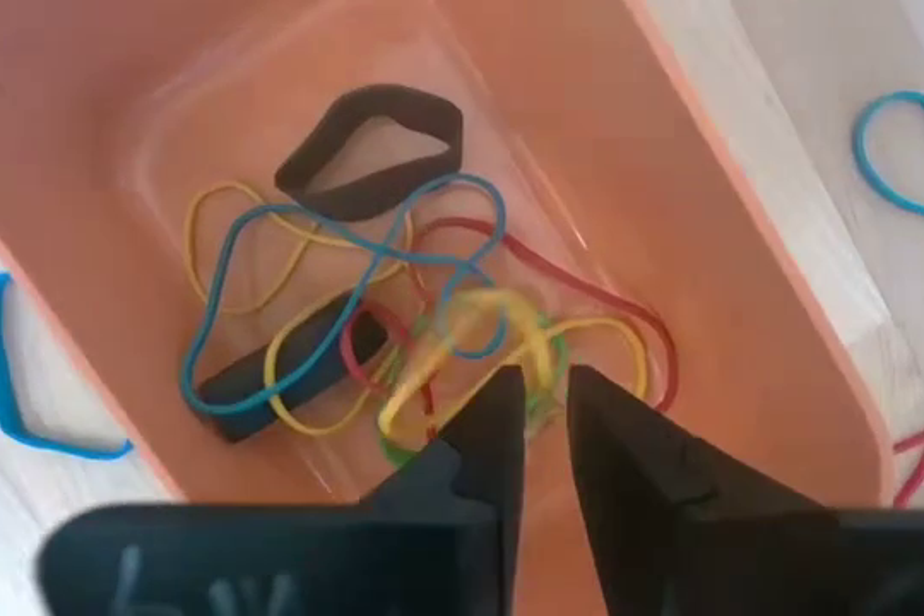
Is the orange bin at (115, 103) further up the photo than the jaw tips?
yes

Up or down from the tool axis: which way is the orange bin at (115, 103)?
up

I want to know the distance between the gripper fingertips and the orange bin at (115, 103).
14.8 centimetres

